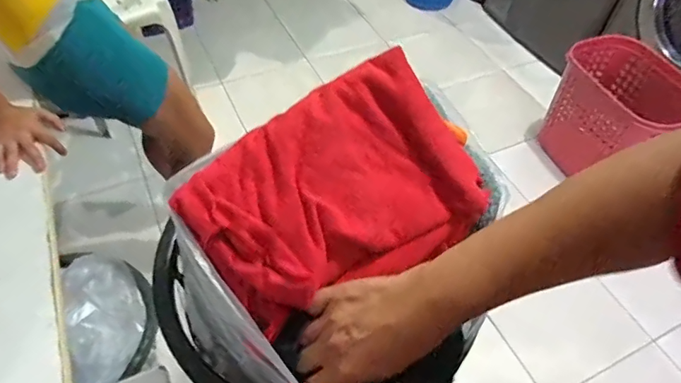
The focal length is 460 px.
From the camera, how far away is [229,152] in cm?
37.7

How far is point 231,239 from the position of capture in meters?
0.36

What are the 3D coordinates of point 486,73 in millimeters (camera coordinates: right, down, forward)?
(706, -569, 2243)

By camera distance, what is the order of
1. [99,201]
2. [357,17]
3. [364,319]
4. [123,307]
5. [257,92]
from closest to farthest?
[364,319] < [123,307] < [99,201] < [257,92] < [357,17]

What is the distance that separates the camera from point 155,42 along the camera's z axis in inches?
68.63

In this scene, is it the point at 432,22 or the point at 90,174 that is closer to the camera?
the point at 90,174

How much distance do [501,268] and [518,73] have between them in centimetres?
211.0

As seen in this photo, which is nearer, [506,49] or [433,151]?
[433,151]

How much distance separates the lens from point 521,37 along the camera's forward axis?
2.60 metres

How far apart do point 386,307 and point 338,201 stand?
9.7 centimetres

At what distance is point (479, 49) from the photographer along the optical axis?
2259 millimetres

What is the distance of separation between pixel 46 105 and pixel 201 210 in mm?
728

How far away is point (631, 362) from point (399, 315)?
3.755 ft

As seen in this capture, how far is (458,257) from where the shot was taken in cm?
32.9

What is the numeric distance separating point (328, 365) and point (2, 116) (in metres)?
0.74

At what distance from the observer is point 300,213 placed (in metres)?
0.38

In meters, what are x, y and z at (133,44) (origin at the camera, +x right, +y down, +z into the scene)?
(-0.416, -0.295, 0.932)

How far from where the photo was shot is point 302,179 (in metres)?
0.38

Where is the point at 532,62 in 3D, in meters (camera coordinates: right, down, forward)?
(0.918, -0.617, 2.217)

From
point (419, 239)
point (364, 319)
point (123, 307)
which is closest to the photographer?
point (364, 319)

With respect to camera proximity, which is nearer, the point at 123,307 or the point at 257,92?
the point at 123,307

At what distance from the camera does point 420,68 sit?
2.19 m

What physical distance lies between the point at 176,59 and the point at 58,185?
633mm
